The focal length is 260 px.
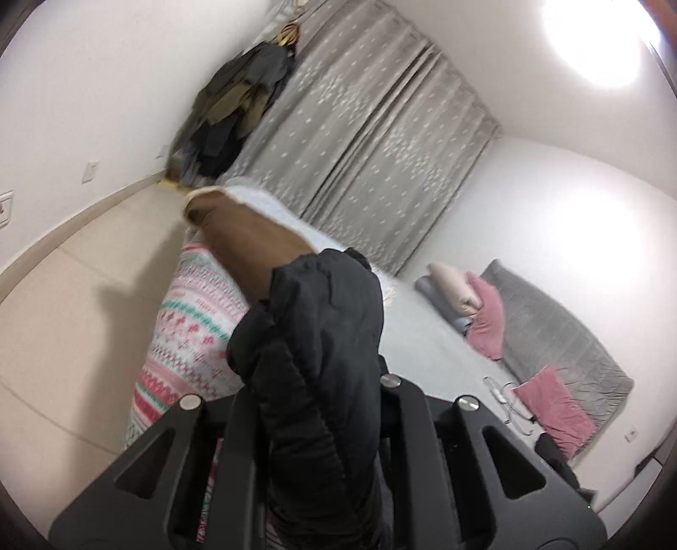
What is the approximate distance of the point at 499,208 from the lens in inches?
74.03

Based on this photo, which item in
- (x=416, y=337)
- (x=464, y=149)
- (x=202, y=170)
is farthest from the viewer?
(x=464, y=149)

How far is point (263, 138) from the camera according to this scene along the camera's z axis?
158.1 cm

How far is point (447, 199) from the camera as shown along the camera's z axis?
2.27 m

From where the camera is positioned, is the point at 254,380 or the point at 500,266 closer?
the point at 254,380

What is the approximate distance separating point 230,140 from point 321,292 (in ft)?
5.52

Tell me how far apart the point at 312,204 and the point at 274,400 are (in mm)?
1947

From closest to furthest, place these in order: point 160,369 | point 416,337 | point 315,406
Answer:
1. point 315,406
2. point 160,369
3. point 416,337

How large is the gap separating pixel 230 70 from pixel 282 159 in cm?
76.0

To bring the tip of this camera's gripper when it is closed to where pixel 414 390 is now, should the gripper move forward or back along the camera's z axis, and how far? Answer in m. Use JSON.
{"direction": "back", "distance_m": 0.056}

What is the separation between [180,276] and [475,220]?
236.3 centimetres

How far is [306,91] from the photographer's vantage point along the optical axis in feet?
4.86

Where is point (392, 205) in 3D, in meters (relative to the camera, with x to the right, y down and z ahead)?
(0.538, -0.570, 2.131)

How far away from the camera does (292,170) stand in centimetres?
175.2

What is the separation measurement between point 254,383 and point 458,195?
2685 millimetres

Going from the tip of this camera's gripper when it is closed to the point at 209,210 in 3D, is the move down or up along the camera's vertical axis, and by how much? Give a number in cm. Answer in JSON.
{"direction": "up", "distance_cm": 15.7}

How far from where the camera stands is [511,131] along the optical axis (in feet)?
6.18

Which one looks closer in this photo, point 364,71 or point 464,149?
point 364,71

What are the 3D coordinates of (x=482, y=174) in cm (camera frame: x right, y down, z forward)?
(152.9, -96.6, 212.7)

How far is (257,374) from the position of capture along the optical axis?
0.07 meters

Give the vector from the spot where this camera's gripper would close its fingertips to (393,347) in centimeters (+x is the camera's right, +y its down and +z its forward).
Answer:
(17.8, 17.4, 55.2)

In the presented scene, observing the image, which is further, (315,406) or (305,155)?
(305,155)

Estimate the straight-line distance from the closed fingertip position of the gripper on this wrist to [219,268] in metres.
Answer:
0.33

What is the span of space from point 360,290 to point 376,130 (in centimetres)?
202.2

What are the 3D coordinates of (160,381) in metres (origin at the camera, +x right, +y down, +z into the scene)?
(-0.158, 0.103, 0.189)

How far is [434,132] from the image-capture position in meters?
1.88

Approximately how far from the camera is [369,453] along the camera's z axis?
0.199 feet
